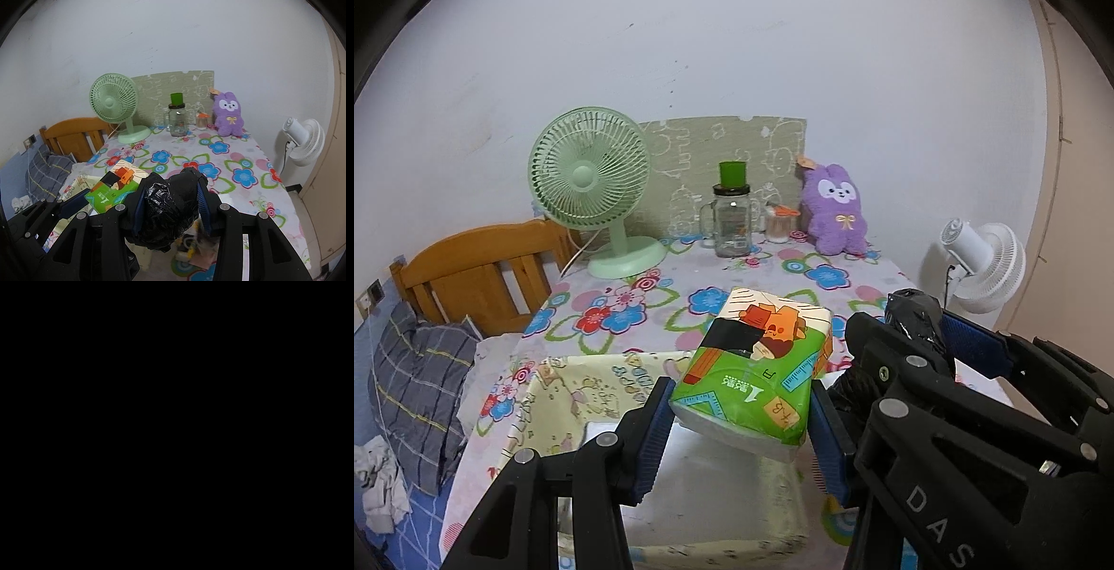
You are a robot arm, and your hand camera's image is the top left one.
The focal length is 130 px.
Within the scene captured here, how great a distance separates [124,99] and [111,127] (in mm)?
320

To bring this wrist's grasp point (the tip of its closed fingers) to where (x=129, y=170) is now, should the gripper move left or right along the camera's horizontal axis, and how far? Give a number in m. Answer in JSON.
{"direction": "left", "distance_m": 0.051}

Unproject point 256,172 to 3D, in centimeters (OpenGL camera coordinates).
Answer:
(26.0, -7.6, -34.6)

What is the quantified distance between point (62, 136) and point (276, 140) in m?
1.590

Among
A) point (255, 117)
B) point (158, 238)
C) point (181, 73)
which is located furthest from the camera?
point (255, 117)

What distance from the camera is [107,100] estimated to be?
441mm

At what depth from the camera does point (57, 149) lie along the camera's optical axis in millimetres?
916

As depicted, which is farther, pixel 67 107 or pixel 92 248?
pixel 67 107

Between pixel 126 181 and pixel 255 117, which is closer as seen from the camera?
pixel 126 181

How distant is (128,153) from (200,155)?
0.930 feet

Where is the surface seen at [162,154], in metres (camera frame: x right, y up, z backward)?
(-0.033, -0.023, -0.488)

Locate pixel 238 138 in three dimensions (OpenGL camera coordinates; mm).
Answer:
(287, 40, -527)

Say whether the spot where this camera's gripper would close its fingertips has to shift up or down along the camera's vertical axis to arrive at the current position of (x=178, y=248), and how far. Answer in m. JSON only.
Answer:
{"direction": "down", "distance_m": 0.123}

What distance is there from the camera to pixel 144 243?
8.6 centimetres

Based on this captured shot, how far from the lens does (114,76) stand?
0.409 metres

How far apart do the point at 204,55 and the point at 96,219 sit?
0.693 meters

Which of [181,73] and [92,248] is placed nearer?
[92,248]

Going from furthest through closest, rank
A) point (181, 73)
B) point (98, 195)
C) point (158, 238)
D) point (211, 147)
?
point (181, 73), point (211, 147), point (98, 195), point (158, 238)

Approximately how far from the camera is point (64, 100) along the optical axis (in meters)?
0.690

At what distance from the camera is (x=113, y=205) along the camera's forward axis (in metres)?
0.119

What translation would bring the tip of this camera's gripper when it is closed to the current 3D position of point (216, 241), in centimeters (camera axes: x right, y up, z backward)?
(7.7, -12.8, -5.3)

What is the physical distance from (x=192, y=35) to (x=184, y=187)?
676 millimetres

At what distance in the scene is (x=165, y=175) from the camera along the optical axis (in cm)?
39.0

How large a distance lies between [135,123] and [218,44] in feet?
2.032

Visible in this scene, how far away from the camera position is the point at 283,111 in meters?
0.574

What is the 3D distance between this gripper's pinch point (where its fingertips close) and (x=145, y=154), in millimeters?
382

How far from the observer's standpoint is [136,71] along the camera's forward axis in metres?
0.586
